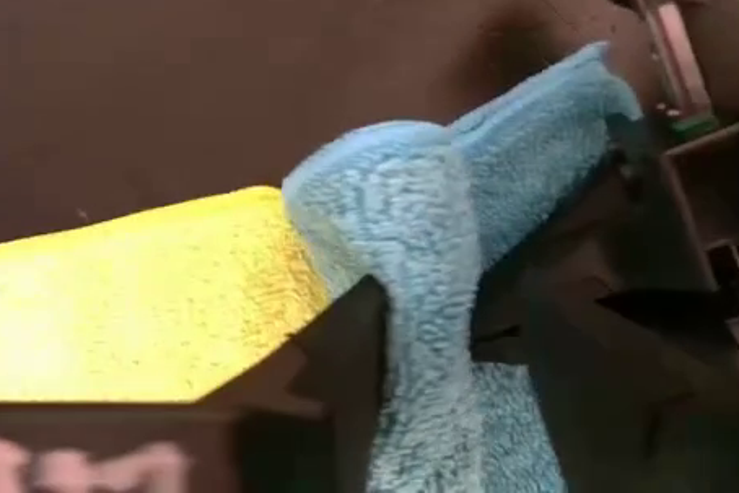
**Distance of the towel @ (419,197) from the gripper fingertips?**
2.1 cm

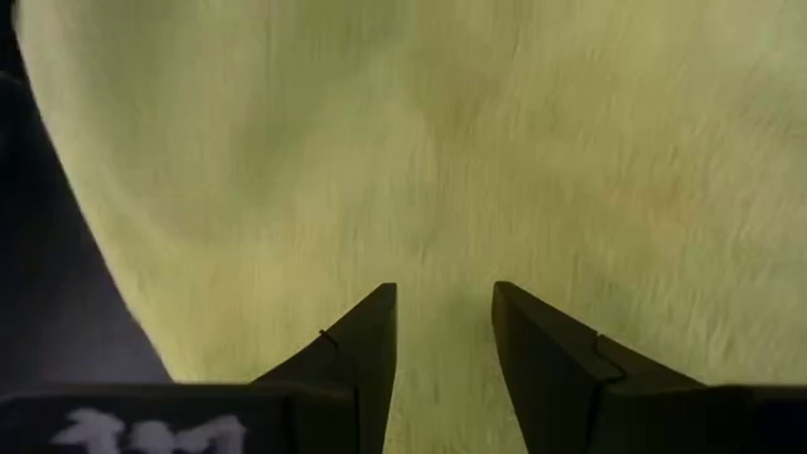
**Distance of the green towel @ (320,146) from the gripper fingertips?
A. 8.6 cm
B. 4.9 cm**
A.

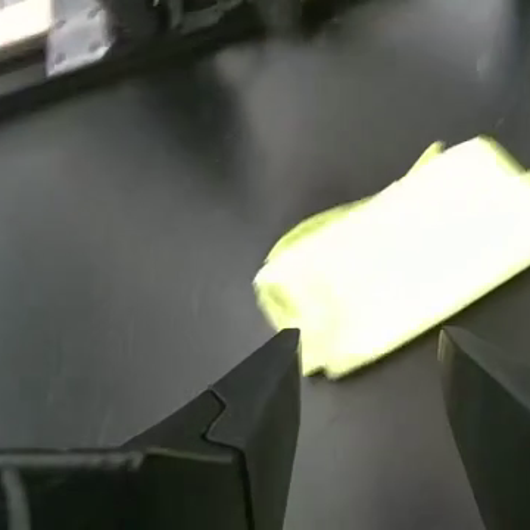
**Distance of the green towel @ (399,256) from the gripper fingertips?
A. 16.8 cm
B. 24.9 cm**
A.

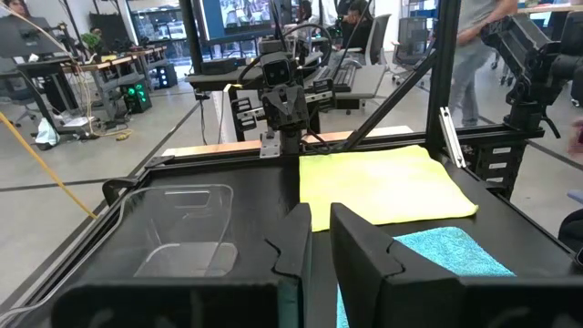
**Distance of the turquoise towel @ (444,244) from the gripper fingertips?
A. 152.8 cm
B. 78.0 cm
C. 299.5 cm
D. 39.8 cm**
D.

